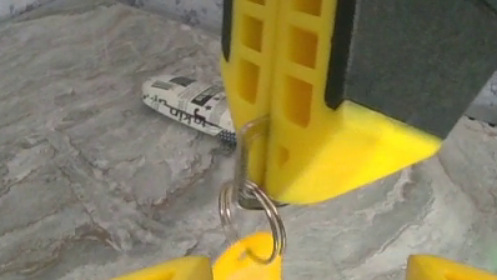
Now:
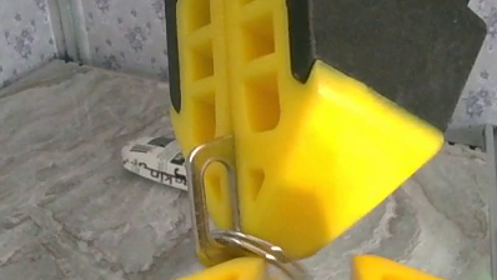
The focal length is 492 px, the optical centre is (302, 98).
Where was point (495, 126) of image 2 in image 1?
out of view
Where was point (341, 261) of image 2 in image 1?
[353, 219]
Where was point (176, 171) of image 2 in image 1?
[196, 112]
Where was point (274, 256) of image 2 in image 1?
moved
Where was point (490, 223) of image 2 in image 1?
out of view
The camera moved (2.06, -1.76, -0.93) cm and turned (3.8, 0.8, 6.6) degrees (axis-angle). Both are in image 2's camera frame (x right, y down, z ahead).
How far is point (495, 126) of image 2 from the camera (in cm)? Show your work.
Match in image 1: out of view, so can't triangulate
Estimated depth ≈ 74.0 cm
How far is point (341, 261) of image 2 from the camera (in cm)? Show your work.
Match in image 1: (353, 219)
Lens distortion: small
Corrected for the turn = (353, 219) rotated by (-3.8, -0.8, -6.6) degrees = (363, 247)
Parallax in x = 363 - 341 = 22 px
Pixels from centre = 363 - 302 = 61 px
Depth = (focal length * move right - pixels from centre * move ahead) / parallax = (492 * 2.06 - 61 * (-0.93)) / 22 = (1013.52 - (-56.73)) / 22 = 1070.25 / 22 = 48.6 cm
